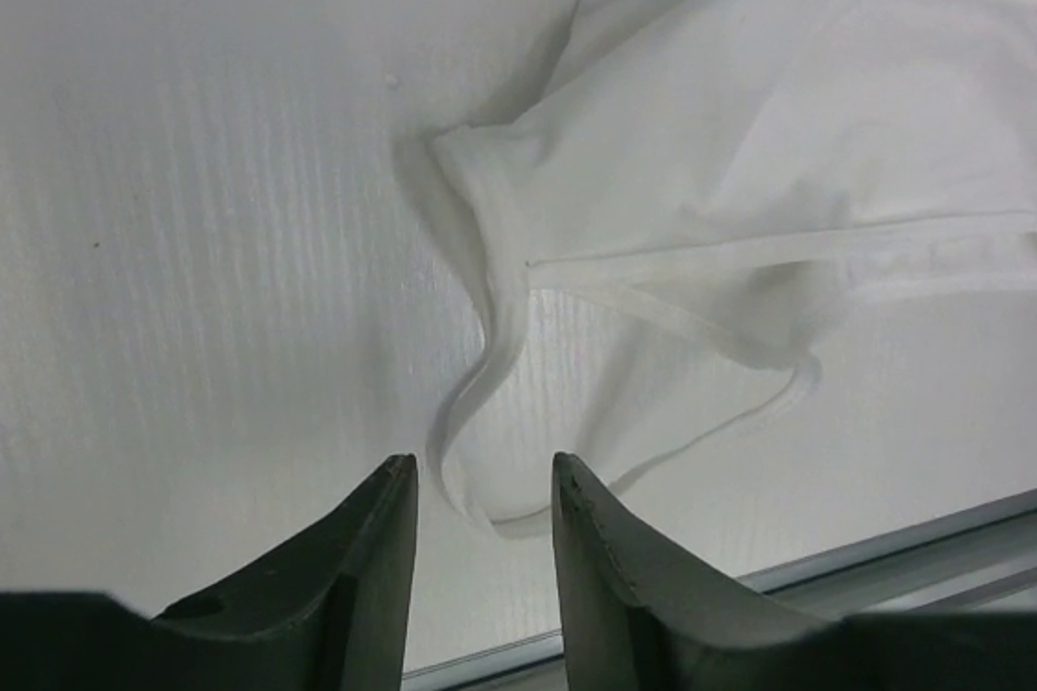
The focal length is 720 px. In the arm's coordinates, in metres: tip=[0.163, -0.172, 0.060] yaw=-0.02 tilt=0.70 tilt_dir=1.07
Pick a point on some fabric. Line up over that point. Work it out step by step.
Fabric: pixel (785, 133)
Going straight down, the gripper lands at: (416, 406)
Offset right in the picture ~ 0.112 m
Offset up in the picture ~ 0.071 m
Picture right, in the arm's axes = (cos(yaw), sin(yaw)) = (cos(-0.02), sin(-0.02)) = (1.000, -0.020)
Picture up, in the arm's axes = (-sin(yaw), cos(yaw)) = (0.020, 1.000)
Move = offset right * picture right + offset up * picture up = 0.112 * (1.000, -0.020) + 0.071 * (0.020, 1.000) = (0.113, 0.069) m
Goal = tip + move = (0.163, -0.172) + (0.113, 0.069) = (0.276, -0.103) m
Distance to move = sqrt(0.113**2 + 0.069**2) = 0.132 m
Lined up before moving (within 0.02 m)? 0.132 >= 0.02, so no
